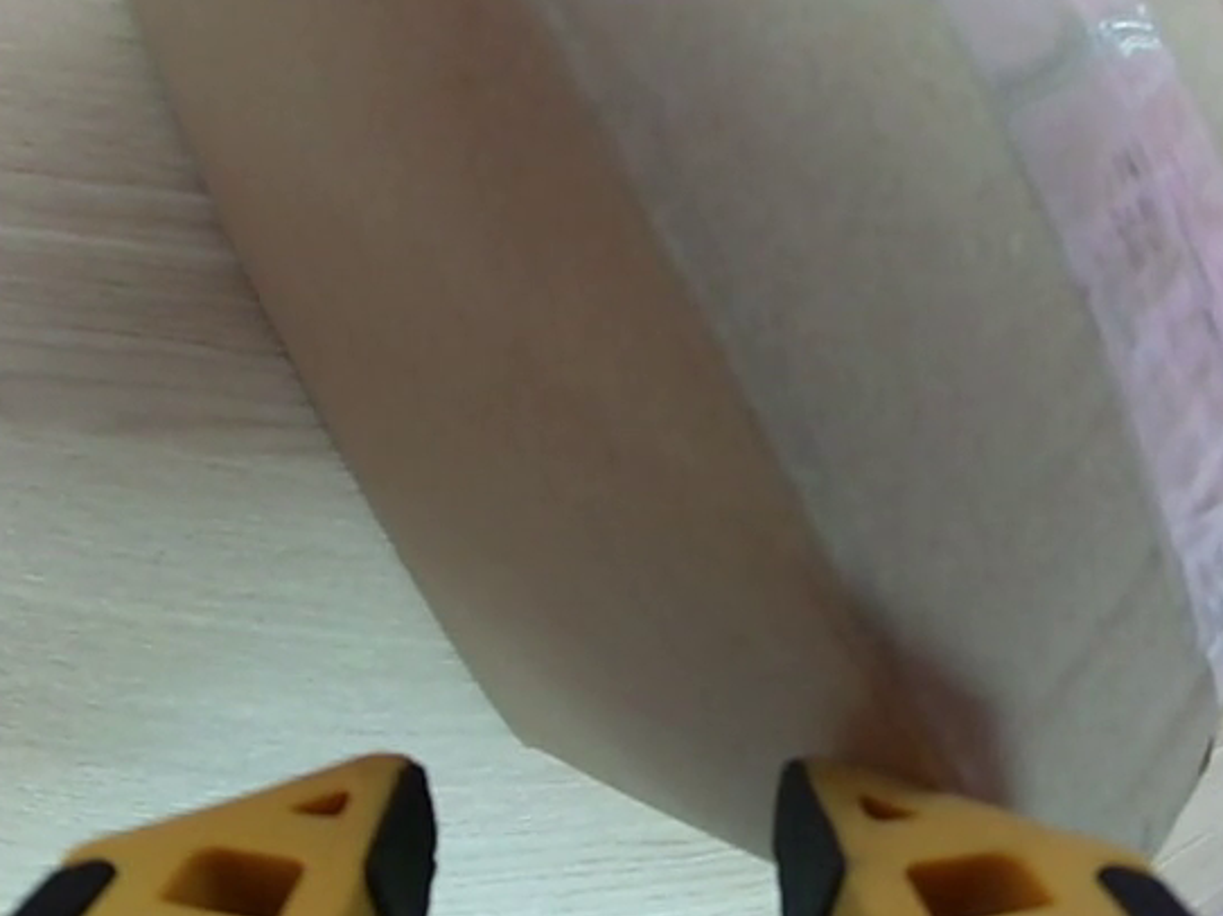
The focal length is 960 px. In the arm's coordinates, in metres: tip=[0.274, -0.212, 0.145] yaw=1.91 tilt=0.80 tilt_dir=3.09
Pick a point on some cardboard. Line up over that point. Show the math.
Cardboard: at (630, 179)
Where the gripper would land: (386, 658)
Gap right in the picture ≈ -0.015 m (as if seen from straight overhead; perspective puts the point's pixel right of the landing spot)
Gap up in the picture ≈ 0.050 m
Picture right, in the arm's axes = (cos(yaw), sin(yaw)) = (cos(1.91), sin(1.91)) = (-0.333, 0.943)
Picture up, in the arm's axes = (-sin(yaw), cos(yaw)) = (-0.943, -0.333)
Move = gap right * picture right + gap up * picture up = -0.015 * (-0.333, 0.943) + 0.050 * (-0.943, -0.333) = (-0.042, -0.031) m
Goal = tip + move = (0.274, -0.212) + (-0.042, -0.031) = (0.232, -0.243) m
Length of the move = sqrt((-0.042)^2 + (-0.031)^2) = 0.052 m
Lined up before moving (within 0.02 m)? 0.052 >= 0.02, so no
